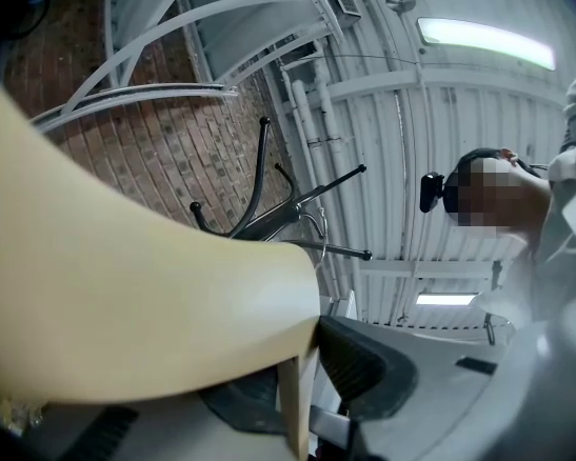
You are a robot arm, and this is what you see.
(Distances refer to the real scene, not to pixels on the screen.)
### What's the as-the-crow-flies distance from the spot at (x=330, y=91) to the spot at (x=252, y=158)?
34.3 inches

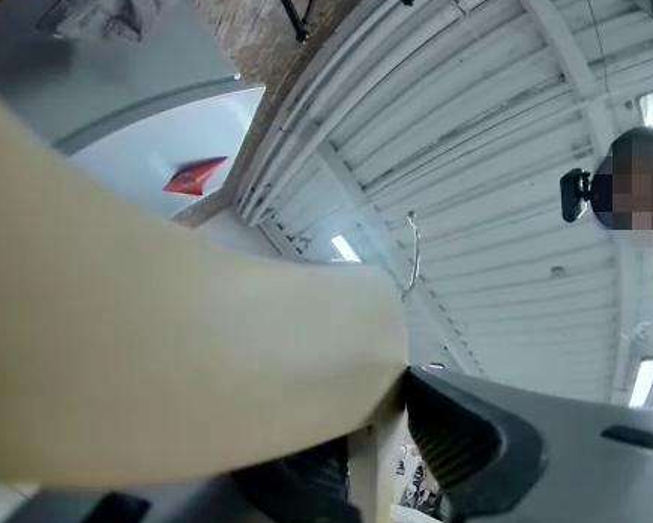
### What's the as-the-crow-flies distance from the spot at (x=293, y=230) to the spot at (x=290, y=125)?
72.2 inches

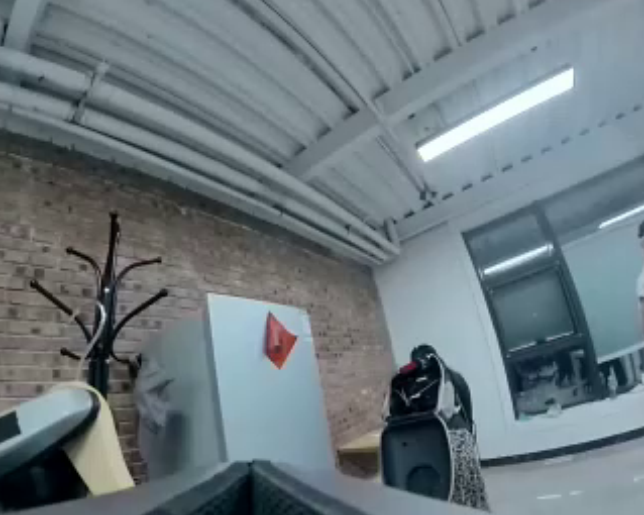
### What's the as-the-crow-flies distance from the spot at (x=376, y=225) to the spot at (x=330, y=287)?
44.9 inches

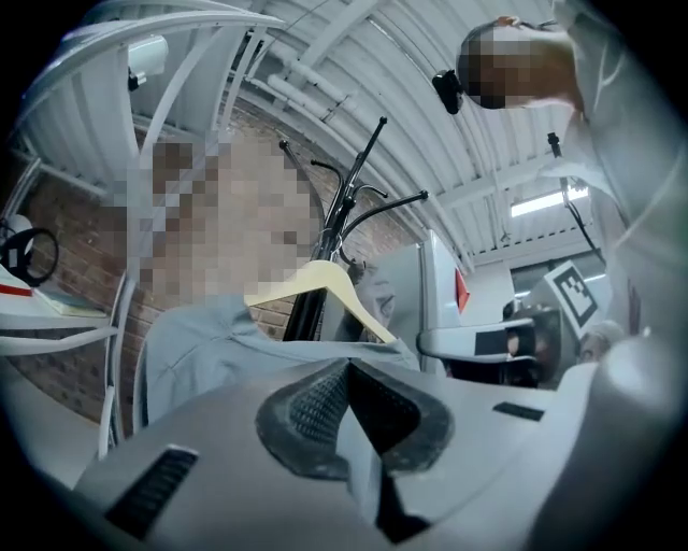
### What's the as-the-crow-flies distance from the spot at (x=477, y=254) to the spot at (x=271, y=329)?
141.6 inches

